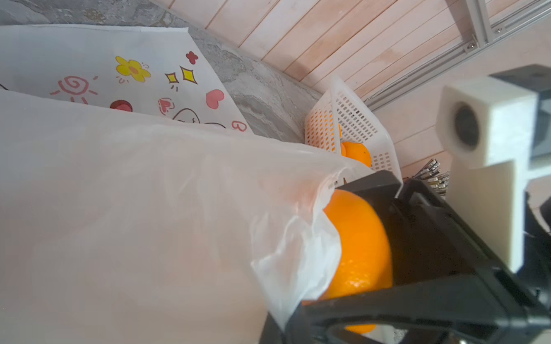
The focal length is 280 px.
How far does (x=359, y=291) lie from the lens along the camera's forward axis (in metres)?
0.125

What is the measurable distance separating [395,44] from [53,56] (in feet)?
2.140

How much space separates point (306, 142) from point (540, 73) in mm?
454

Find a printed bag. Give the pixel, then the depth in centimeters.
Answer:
(115, 74), 32.0 centimeters

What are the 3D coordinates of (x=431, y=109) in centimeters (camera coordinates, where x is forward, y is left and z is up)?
(73.9, -43.3, 16.2)

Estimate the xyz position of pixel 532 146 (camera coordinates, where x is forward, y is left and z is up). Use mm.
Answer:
(93, -91, 9)

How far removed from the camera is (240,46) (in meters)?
0.556

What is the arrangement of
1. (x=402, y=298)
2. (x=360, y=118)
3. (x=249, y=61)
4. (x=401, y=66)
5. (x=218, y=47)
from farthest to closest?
(x=401, y=66)
(x=360, y=118)
(x=249, y=61)
(x=218, y=47)
(x=402, y=298)

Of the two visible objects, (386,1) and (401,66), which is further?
(401,66)

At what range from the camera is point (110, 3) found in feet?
1.157

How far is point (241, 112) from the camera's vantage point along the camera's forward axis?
0.464 meters

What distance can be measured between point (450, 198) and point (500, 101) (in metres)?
0.060

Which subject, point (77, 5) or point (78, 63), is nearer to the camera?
point (78, 63)

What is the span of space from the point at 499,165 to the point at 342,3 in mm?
513

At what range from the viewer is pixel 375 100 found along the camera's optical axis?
82.4 cm

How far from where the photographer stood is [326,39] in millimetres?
585

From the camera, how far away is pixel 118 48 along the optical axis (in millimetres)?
335

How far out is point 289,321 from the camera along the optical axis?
83mm
